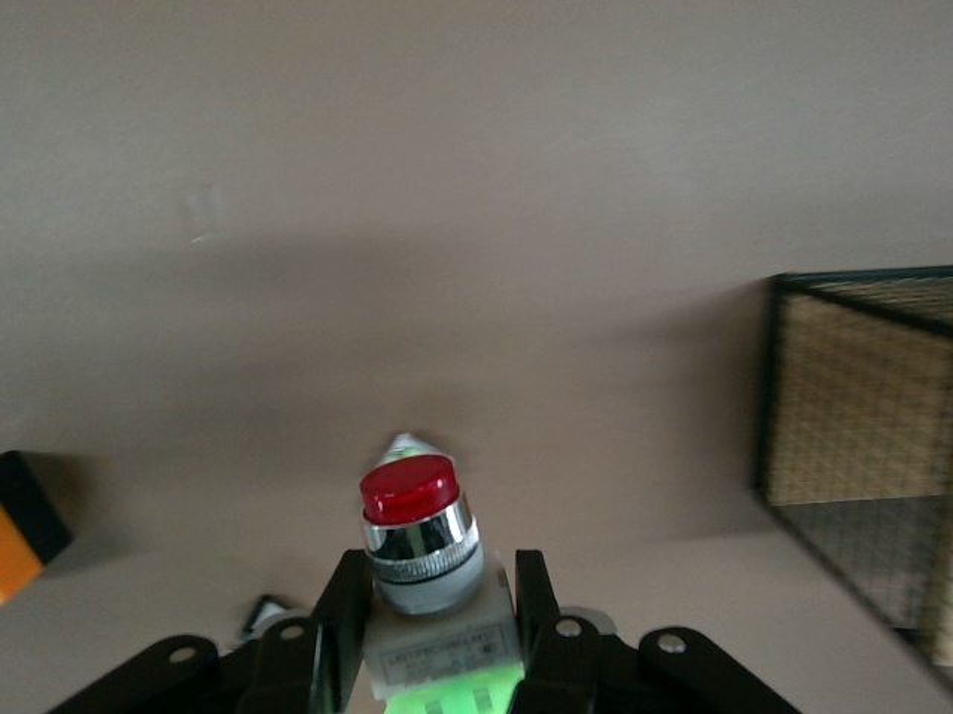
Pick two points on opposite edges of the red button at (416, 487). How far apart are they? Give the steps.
Physical size ~ 2.2 cm
Edges: (364, 502), (455, 477)
Size in the image = sqrt((455 - 364)**2 + (502 - 477)**2) = 94 px
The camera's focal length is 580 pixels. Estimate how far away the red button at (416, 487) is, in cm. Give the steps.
Depth = focal length * physical size / size in the image = 580 * 2.2 / 94 = 13.6 cm
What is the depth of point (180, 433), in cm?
38.1
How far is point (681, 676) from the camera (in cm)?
9.8
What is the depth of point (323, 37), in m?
0.317
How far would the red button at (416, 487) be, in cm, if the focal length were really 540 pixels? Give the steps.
Depth = focal length * physical size / size in the image = 540 * 2.2 / 94 = 12.6 cm
